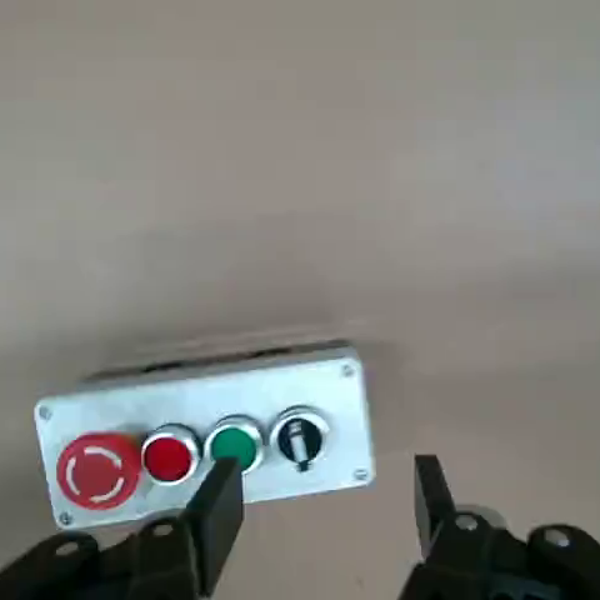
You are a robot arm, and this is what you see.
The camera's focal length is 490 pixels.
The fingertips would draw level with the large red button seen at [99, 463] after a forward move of seven centimetres.
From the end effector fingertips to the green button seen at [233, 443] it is eleven centimetres.
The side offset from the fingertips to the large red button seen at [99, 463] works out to twelve centimetres to the left.
